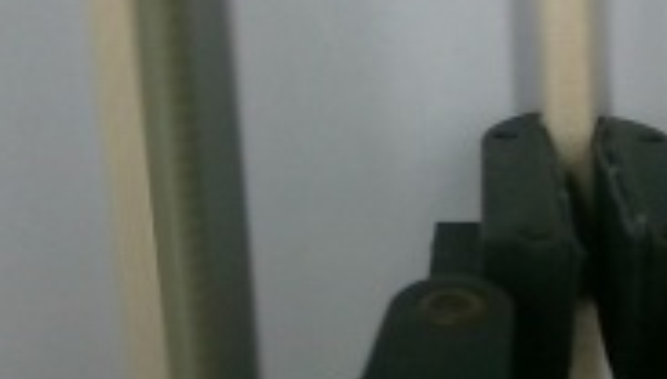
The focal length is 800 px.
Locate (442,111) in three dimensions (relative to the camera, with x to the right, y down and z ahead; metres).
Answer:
(0.015, -0.010, 0.105)

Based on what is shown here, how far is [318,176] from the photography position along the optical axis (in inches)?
4.35

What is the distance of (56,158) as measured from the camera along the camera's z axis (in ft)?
0.39

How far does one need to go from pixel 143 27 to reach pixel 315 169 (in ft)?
0.09

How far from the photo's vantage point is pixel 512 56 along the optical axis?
96mm

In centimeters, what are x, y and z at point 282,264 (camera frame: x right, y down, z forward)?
(-0.6, 1.0, 11.4)

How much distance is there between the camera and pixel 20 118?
0.12 meters

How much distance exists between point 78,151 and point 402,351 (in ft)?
0.23

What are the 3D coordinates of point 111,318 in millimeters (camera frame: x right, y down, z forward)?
(-29, 17, 117)

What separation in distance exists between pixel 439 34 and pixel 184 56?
1.25 inches

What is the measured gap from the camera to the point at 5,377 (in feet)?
0.42

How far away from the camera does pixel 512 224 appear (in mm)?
72

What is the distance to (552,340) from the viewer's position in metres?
0.07

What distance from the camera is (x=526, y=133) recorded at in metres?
0.09

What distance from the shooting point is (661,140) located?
0.268 feet

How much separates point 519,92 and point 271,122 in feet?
0.11

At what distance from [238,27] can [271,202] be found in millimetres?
24

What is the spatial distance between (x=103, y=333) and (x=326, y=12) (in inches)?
2.17
